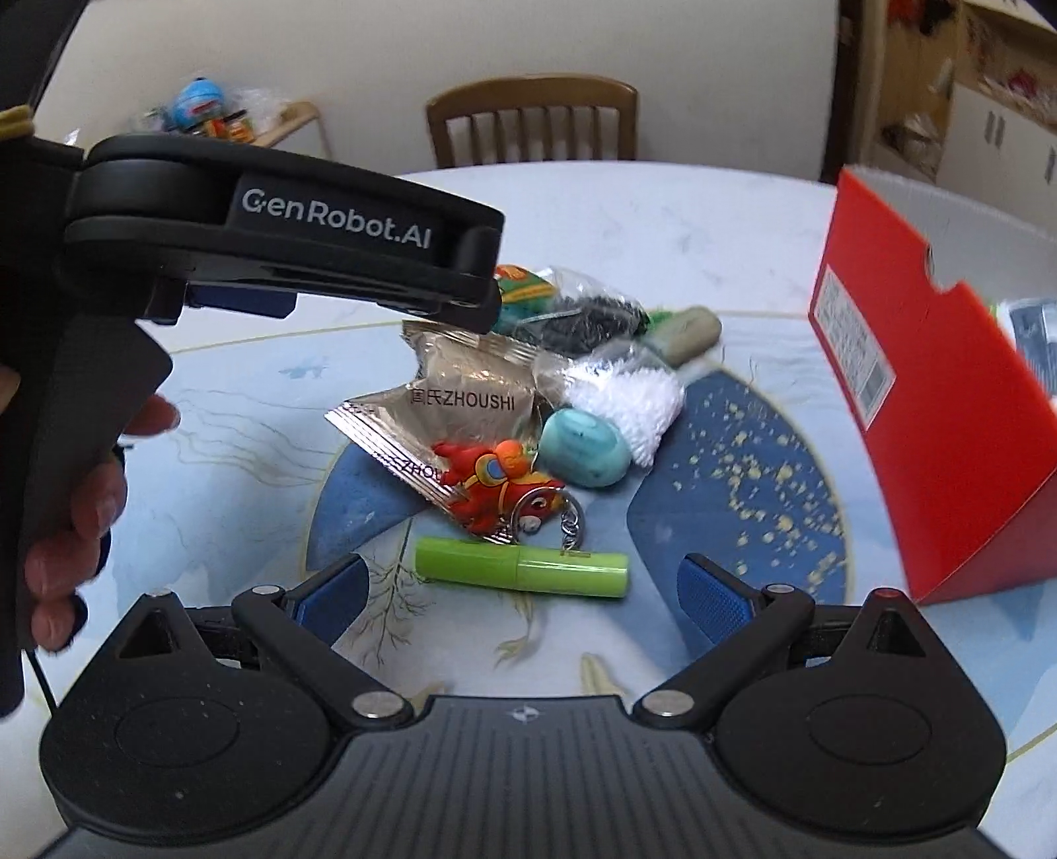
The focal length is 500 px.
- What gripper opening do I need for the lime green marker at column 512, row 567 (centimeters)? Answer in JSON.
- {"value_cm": 1.7}
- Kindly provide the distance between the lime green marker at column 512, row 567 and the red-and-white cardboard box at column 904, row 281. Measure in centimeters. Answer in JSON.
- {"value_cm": 21.3}
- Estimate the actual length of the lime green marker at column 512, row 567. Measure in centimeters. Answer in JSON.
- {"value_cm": 8.1}
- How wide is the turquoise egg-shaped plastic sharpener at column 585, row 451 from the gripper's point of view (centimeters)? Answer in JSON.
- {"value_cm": 3.8}
